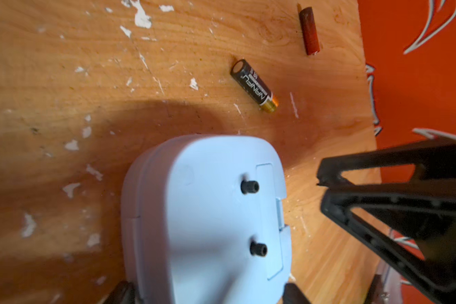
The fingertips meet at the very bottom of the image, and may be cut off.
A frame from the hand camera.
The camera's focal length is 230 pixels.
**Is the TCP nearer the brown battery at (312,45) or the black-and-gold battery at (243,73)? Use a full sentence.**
Of the brown battery at (312,45) and the black-and-gold battery at (243,73), the one with less distance to the fingertips is the black-and-gold battery.

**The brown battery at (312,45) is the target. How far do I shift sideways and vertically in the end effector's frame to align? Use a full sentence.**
To center the brown battery at (312,45) on the tool axis, the gripper moves 11.6 cm right and 8.3 cm up.

